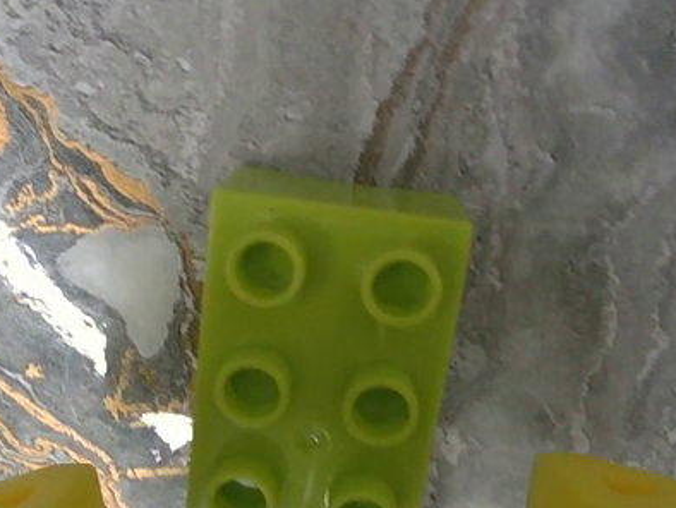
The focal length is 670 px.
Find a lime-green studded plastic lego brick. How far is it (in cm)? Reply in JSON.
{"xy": [333, 280], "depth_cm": 8.2}
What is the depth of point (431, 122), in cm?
9.5
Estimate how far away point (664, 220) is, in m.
0.10
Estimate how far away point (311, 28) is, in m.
0.09
